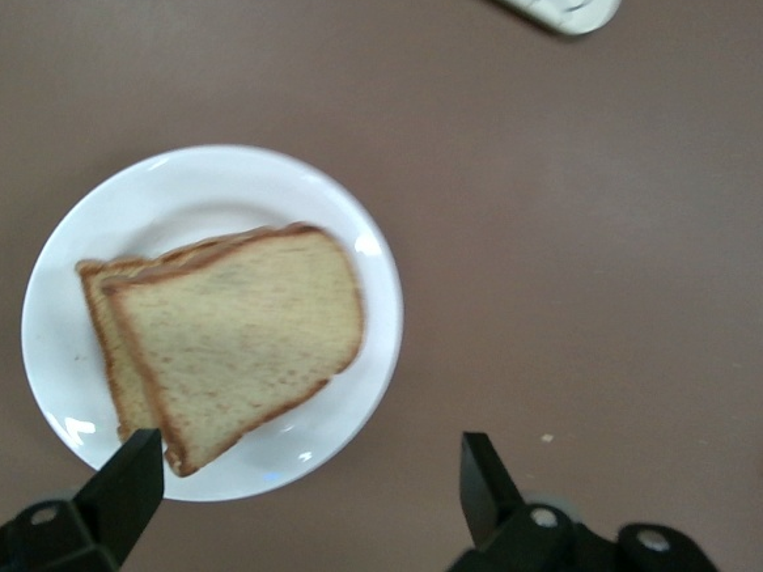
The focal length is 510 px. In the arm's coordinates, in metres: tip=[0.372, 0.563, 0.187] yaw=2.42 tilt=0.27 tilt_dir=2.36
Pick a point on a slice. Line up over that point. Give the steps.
Slice: pixel (242, 337)
Spot straight below the gripper: (265, 333)
Error right in the picture ≈ -0.013 m
Error up in the picture ≈ -0.001 m
Picture right, in the arm's axes = (cos(yaw), sin(yaw)) = (cos(2.42), sin(2.42)) = (-0.751, 0.661)
Picture up, in the arm's axes = (-sin(yaw), cos(yaw)) = (-0.661, -0.751)
Move = error right × picture right + error up × picture up = -0.013 × (-0.751, 0.661) + (-0.001) × (-0.661, -0.751) = (0.010, -0.008) m
New position = tip + move = (0.372, 0.563) + (0.010, -0.008) = (0.382, 0.555) m
Distance to move = √(0.010² + (-0.008)²) = 0.013 m
Lined up before moving (within 0.02 m)? 0.013 < 0.02, so yes
